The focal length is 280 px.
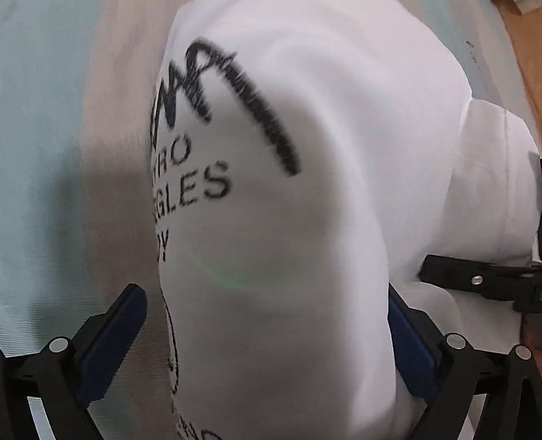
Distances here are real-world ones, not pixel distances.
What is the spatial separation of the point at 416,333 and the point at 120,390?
0.13 m

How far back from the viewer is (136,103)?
0.392 ft

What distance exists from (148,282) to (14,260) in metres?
0.07

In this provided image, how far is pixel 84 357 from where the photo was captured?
0.06 metres

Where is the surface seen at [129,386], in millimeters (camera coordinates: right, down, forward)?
(-67, 82, 106)

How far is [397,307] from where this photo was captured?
9.0 cm

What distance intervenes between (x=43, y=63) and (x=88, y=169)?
0.07 metres

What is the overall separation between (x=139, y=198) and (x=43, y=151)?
58 mm

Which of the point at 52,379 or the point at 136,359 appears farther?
the point at 136,359

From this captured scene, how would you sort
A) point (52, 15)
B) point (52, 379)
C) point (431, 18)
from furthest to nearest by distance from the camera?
point (431, 18) > point (52, 15) > point (52, 379)

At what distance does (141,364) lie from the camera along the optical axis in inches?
4.38

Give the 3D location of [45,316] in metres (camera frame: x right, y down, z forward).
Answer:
(-0.104, 0.047, 0.094)

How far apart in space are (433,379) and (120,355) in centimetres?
10.1

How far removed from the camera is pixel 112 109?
4.50 inches

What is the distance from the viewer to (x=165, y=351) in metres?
0.12

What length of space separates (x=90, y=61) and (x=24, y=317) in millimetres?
135

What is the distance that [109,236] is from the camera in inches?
4.45

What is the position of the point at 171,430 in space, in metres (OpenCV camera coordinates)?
(-0.050, 0.112, 0.110)

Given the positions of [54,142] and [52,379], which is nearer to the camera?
[52,379]

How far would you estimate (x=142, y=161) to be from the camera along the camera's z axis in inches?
4.81

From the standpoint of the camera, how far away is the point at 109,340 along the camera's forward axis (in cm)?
7.5

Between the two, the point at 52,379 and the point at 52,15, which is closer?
the point at 52,379

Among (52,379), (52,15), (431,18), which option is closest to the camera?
(52,379)
